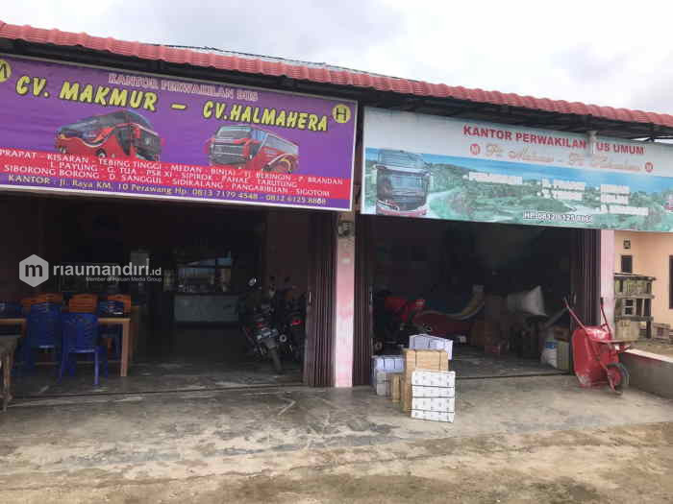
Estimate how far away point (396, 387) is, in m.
6.125
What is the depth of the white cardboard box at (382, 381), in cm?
638.7
